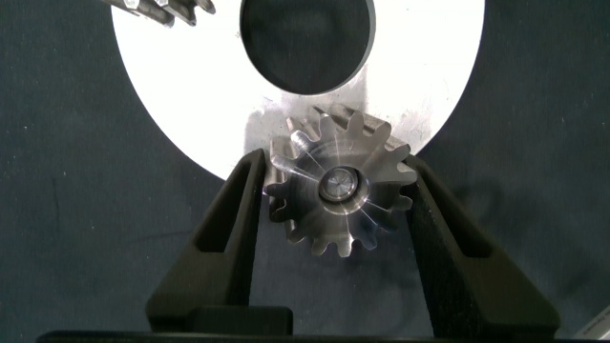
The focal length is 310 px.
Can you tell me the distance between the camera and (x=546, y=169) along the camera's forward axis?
15.4 cm

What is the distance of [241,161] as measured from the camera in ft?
0.36

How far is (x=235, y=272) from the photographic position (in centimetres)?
7.3

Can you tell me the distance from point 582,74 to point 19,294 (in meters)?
0.28

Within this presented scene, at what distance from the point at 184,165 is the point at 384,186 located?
8.3cm

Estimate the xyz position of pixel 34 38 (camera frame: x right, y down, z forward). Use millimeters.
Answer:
(-98, -48, 111)

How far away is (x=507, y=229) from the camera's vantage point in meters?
0.16

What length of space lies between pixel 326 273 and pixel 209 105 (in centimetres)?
9.9

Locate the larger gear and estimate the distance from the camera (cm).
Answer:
(339, 191), 10.5 cm

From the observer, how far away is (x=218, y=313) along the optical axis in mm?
63

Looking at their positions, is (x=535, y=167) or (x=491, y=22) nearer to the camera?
(x=491, y=22)

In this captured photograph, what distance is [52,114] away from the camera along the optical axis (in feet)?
0.39

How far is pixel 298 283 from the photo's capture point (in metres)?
0.16

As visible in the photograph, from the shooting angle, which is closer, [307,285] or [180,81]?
[180,81]

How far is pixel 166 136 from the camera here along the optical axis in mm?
127

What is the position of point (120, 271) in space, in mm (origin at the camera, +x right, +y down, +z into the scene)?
(-86, 46, 143)

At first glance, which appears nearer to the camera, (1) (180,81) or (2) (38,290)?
(1) (180,81)

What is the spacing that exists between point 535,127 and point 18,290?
0.826 feet
